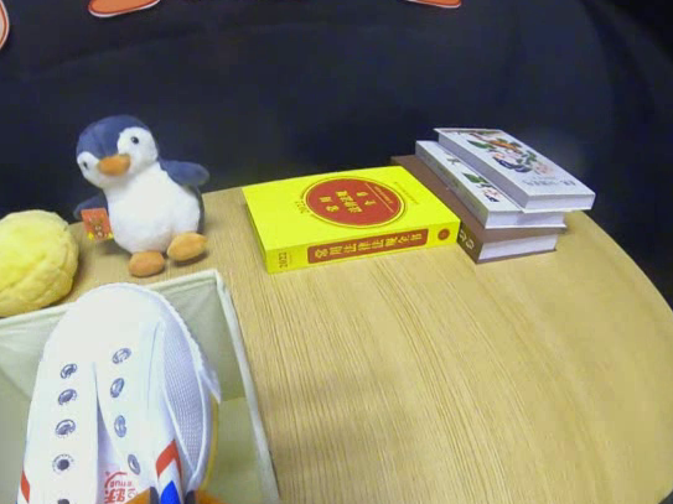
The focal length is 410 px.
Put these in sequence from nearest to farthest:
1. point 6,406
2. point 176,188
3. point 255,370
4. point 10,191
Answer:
point 6,406, point 255,370, point 176,188, point 10,191

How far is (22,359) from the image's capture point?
0.672 feet

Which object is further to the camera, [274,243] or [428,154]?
[428,154]

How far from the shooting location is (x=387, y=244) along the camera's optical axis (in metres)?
0.52

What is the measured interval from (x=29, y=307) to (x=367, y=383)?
16.01 inches

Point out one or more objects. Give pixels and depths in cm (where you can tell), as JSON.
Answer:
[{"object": "yellow book", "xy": [350, 219], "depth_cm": 52.2}, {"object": "white shoe", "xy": [109, 424]}, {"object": "yellow plush ball", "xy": [20, 263], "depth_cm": 36.8}, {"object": "toy penguin", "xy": [140, 195], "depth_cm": 44.8}, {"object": "wooden table", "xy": [455, 411], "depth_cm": 34.0}]

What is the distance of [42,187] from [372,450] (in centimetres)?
76.2

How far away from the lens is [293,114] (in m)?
0.69

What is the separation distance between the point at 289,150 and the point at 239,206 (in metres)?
0.17

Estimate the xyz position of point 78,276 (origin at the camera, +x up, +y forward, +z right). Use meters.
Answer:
(-0.030, 0.478, -0.350)

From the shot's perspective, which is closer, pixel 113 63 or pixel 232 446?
pixel 232 446

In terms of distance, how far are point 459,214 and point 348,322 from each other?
0.24m

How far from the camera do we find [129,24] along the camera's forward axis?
1.664 ft

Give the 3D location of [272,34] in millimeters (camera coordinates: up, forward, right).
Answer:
(419, 589, -59)

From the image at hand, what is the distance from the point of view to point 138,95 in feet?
1.94

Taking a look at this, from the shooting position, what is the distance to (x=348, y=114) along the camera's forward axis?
28.06 inches

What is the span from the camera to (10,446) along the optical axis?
177mm

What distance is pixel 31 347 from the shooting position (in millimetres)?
205
